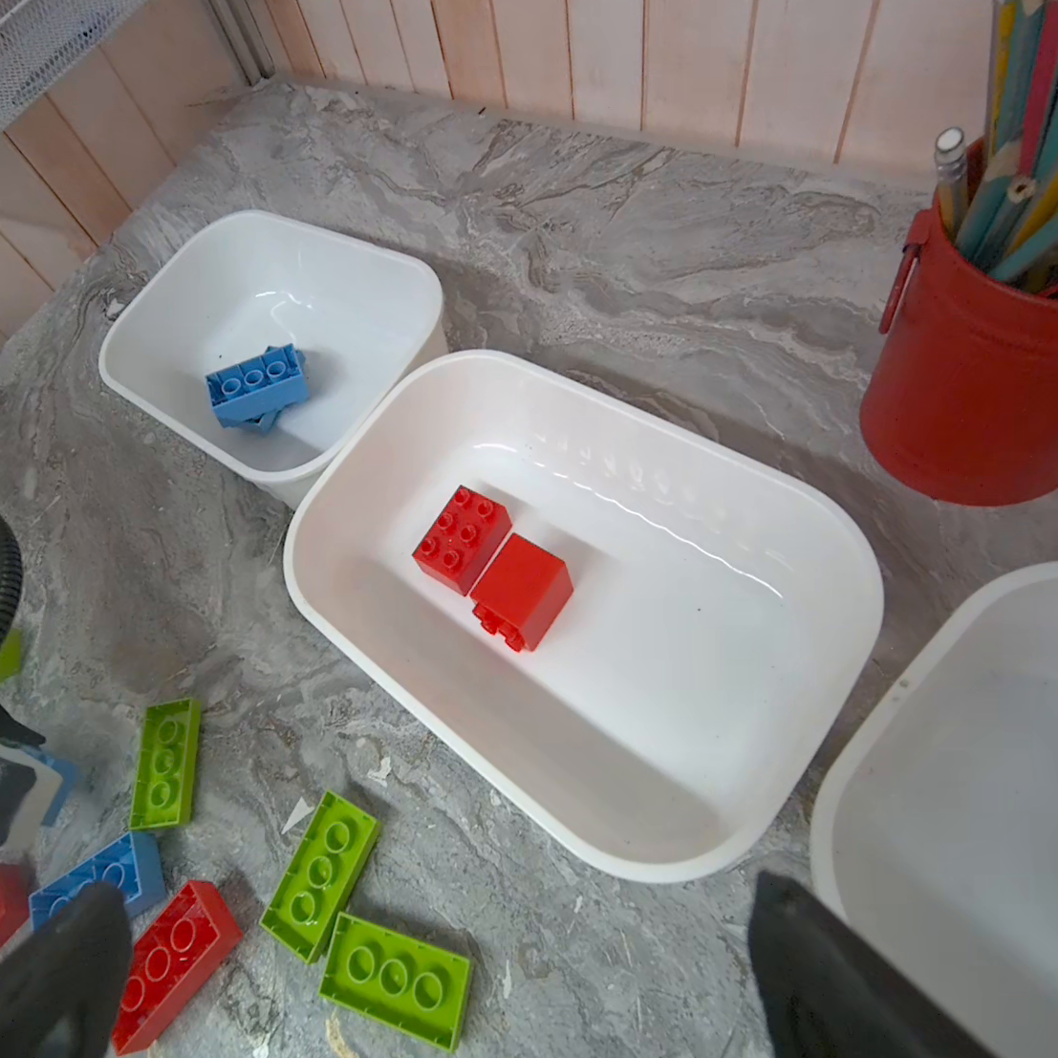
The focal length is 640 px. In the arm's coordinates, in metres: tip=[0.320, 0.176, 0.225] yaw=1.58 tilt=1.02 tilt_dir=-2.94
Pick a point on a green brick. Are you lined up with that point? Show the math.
Green brick: pixel (341, 832)
Spot straight below the gripper: (596, 941)
Offset right in the picture ≈ -0.117 m
Offset up in the picture ≈ 0.043 m
Picture right, in the arm's axes = (cos(yaw), sin(yaw)) = (cos(1.58), sin(1.58)) = (-0.009, 1.000)
Picture up, in the arm's axes = (-sin(yaw), cos(yaw)) = (-1.000, -0.009)
Move = offset right × picture right + offset up × picture up = -0.117 × (-0.009, 1.000) + 0.043 × (-1.000, -0.009) = (-0.042, -0.117) m
New position = tip + move = (0.320, 0.176) + (-0.042, -0.117) = (0.278, 0.059) m
Distance to move = √((-0.042)² + (-0.117)²) = 0.124 m
Lined up (within 0.02 m)? 0.124 ≥ 0.02, so no
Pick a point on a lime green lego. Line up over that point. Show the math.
Lime green lego: pixel (169, 729)
Spot straight below the gripper: (596, 941)
Offset right in the picture ≈ -0.230 m
Offset up in the picture ≈ 0.099 m
Picture right, in the arm's axes = (cos(yaw), sin(yaw)) = (cos(1.58), sin(1.58)) = (-0.009, 1.000)
Picture up, in the arm's axes = (-sin(yaw), cos(yaw)) = (-1.000, -0.009)
Move = offset right × picture right + offset up × picture up = -0.230 × (-0.009, 1.000) + 0.099 × (-1.000, -0.009) = (-0.097, -0.231) m
New position = tip + move = (0.320, 0.176) + (-0.097, -0.231) = (0.223, -0.055) m
Distance to move = √((-0.097)² + (-0.231)²) = 0.251 m
Lined up before the move (within 0.02 m)? 0.251 ≥ 0.02, so no
